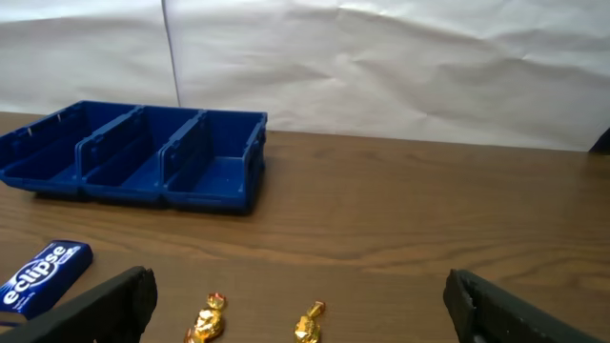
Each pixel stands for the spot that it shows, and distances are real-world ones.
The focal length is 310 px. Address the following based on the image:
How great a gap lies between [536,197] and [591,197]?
0.289ft

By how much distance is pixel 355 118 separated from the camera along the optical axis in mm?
597

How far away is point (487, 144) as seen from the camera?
609mm

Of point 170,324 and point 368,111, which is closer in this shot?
point 170,324

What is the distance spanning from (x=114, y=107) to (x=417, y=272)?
0.489 meters

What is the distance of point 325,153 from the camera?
21.39 inches

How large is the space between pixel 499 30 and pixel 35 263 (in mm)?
678

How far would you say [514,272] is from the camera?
327mm

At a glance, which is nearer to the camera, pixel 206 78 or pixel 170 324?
pixel 170 324

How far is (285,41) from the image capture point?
0.528 metres

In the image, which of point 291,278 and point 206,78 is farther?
point 206,78

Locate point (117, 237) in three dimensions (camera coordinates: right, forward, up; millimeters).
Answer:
(-207, 346, -70)

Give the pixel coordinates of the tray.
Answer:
[214, 194]

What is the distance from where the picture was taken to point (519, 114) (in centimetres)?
57.3

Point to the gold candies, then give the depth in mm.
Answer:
[211,319], 258 mm

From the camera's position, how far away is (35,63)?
1.923ft

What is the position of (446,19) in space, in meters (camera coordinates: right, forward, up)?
(0.230, 0.499, 0.250)

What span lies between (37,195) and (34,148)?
0.062 m

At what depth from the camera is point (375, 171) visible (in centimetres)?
49.9

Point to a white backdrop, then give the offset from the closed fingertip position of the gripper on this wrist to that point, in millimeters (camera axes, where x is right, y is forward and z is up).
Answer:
[382, 66], offset (138, 444, 220)
